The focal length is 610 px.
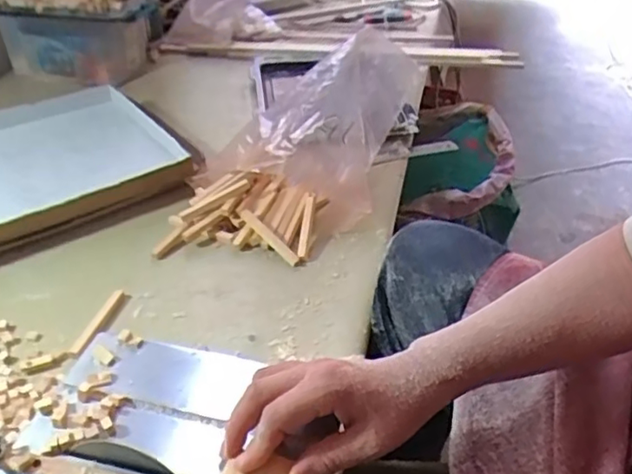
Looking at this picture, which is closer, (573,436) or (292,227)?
(573,436)

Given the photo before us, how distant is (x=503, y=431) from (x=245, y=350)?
27.0 cm

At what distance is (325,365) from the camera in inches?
16.49

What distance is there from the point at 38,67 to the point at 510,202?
1.076m

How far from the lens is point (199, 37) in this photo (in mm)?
1503

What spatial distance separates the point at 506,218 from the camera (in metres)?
1.412

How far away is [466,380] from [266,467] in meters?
0.152

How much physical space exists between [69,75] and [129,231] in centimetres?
60.9

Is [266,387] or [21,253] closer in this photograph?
[266,387]

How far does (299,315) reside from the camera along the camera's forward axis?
26.72 inches

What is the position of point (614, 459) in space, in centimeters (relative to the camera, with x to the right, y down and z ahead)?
(22.4, 16.8, 45.7)

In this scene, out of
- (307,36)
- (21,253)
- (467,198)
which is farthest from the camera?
(307,36)

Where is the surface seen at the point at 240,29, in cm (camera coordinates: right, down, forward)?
(-17.7, -48.6, 141.8)

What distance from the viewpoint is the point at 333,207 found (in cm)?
82.9

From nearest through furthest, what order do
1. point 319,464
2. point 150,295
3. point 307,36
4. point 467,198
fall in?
point 319,464 < point 150,295 < point 467,198 < point 307,36

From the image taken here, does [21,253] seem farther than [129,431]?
Yes

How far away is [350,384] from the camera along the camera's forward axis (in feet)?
1.327

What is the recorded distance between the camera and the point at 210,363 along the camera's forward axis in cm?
51.5

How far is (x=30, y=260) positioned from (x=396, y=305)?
467 millimetres

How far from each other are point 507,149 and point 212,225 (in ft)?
2.417

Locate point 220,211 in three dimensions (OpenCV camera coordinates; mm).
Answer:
(-126, -34, 794)

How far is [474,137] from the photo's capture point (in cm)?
140.0

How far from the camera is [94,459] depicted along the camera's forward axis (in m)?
0.433
